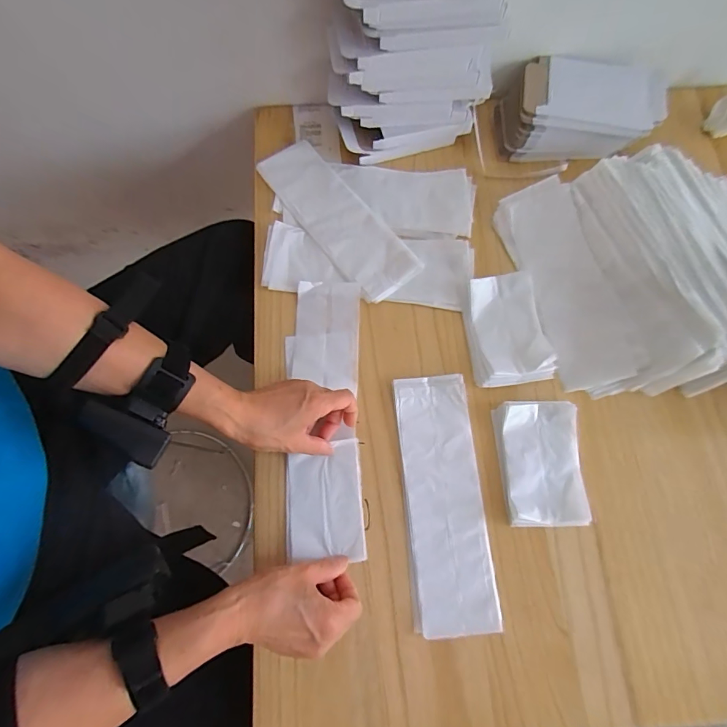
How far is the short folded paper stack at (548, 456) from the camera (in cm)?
44.7
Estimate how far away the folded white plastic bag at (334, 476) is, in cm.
46.4
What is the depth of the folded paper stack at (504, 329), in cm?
49.0
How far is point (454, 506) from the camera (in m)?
0.44
